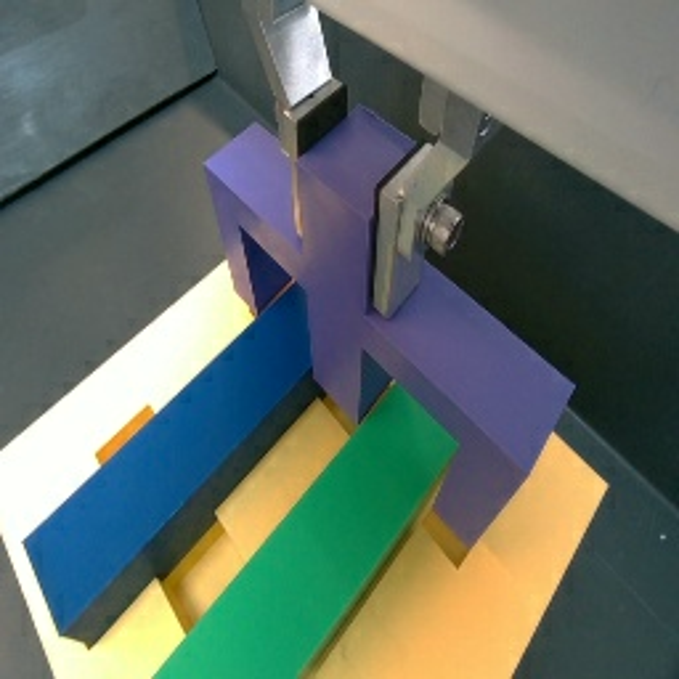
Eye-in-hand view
<question>How far apart are the spot at pixel 661,253 and the spot at pixel 359,547 in real space, point to point?</question>
<answer>0.196 metres.</answer>
<question>Along the viewing direction, how far away is the spot at pixel 481,46?</question>
<answer>0.069 metres.</answer>
<question>Could you estimate how far the spot at pixel 62,364 is from the camera?</question>
<answer>0.299 metres.</answer>
<question>depth check: the spot at pixel 476,35 beyond the spot at pixel 120,624?</question>
<answer>No.</answer>
